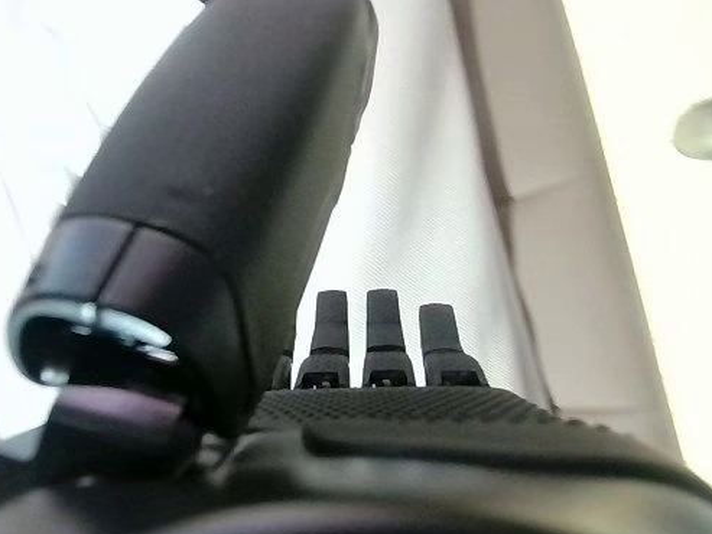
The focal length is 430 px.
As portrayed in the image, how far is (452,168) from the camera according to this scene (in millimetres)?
419

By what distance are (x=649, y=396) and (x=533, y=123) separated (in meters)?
0.297

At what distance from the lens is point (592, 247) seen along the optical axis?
1.516 ft

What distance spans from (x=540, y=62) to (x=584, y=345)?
0.944 ft

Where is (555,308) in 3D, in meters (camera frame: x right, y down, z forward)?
(0.204, 0.042, 0.474)

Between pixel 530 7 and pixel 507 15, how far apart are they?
21 millimetres

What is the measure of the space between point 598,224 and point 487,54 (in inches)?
7.99

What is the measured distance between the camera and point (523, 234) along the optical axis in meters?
0.472

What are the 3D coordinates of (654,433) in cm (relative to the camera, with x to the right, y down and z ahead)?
(30.2, 17.0, 47.2)

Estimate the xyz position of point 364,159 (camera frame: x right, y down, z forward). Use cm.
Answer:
(0.7, -9.8, 39.7)

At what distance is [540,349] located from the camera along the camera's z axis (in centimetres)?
48.2

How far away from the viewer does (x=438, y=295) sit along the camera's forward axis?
41.4 cm

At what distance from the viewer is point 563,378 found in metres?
0.483

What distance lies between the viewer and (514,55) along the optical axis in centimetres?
45.8

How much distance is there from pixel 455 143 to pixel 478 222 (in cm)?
7.7

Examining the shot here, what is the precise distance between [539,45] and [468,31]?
0.229 feet

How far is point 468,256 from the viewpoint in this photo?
422mm

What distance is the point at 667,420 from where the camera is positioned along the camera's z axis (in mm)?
467
